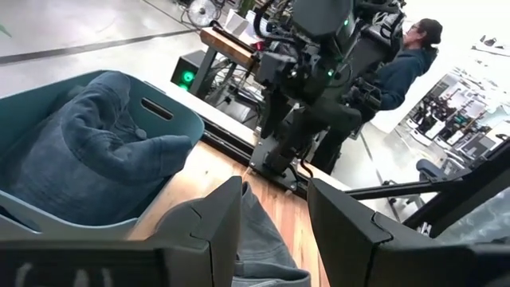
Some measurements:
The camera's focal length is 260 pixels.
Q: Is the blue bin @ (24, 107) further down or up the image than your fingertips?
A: up
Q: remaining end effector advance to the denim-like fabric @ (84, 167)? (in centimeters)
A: 14.9 centimeters
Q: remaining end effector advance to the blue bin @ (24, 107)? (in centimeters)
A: 18.9 centimeters
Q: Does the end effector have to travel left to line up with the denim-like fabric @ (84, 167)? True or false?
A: true
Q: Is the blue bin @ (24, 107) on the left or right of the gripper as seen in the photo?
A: left
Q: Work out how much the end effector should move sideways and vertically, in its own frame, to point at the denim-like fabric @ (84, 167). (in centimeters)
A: 19.3 centimeters to the left and 5.9 centimeters down
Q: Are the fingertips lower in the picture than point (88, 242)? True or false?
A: false
